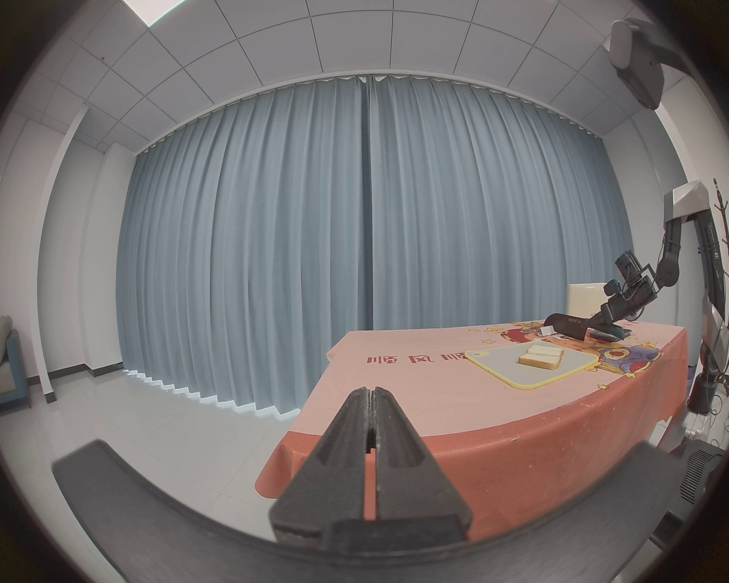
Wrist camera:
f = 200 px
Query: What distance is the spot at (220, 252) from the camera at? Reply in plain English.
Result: Roughly 127.1 cm.
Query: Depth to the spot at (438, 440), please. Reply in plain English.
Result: Depth: 16.3 cm.
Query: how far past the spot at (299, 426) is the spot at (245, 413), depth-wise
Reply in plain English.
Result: It's 103.9 cm farther away.
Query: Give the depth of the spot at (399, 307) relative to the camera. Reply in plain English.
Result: I'd estimate 121.4 cm.
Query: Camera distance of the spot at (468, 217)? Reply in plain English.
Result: Around 119.1 cm.
